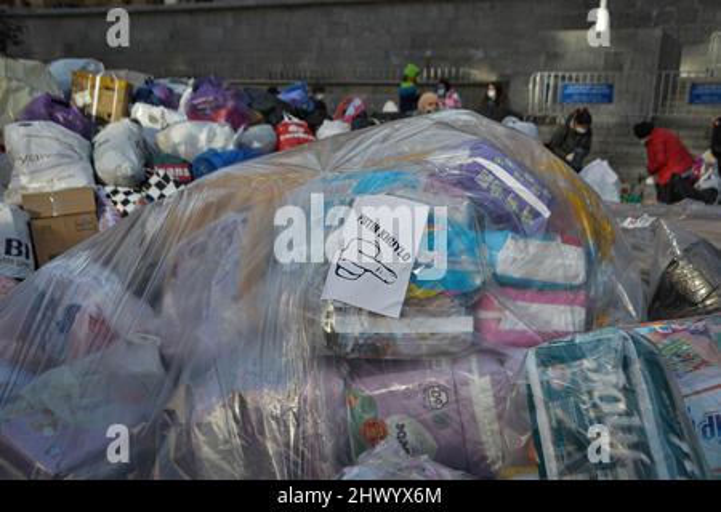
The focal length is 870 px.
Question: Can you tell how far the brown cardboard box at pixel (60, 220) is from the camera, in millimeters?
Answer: 4627 mm

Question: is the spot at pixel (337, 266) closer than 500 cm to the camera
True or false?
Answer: True

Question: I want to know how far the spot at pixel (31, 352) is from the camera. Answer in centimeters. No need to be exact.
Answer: 292 cm

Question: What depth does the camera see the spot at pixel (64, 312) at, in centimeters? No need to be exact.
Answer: 299 cm

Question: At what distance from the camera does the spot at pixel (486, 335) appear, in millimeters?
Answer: 2824 mm

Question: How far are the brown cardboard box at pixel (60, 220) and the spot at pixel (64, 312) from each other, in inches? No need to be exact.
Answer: 70 in

